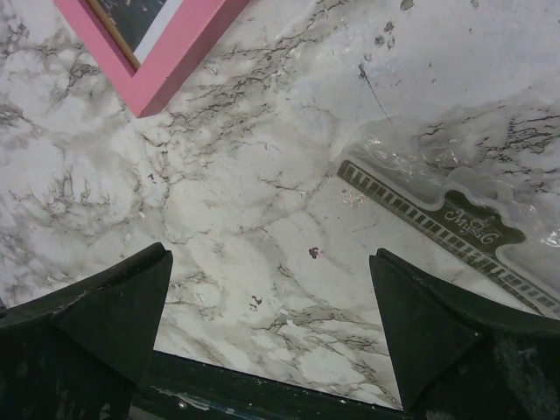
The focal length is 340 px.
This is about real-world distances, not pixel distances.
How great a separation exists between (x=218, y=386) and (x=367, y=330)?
218 millimetres

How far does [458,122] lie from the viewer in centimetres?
16.8

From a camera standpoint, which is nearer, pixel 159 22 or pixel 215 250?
pixel 159 22

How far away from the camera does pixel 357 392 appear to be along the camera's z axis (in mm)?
279

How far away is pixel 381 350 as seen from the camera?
0.817 feet

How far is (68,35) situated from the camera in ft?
0.883

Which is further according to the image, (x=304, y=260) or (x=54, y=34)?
(x=54, y=34)

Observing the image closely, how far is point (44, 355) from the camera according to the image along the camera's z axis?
72 millimetres

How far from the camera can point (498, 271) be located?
0.609 ft

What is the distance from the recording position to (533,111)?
0.152 m

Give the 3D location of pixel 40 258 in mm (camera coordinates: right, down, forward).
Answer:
(-330, 63, 462)

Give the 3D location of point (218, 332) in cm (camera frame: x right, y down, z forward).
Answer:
(-6.3, 11.9, 33.7)

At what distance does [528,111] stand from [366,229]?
0.336ft

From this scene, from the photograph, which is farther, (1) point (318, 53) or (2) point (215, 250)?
(2) point (215, 250)

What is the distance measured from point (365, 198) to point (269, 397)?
245 mm

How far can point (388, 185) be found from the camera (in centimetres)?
19.0

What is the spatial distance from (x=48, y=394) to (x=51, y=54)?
1.022 ft

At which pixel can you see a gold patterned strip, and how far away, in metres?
(437, 219), 0.181 metres
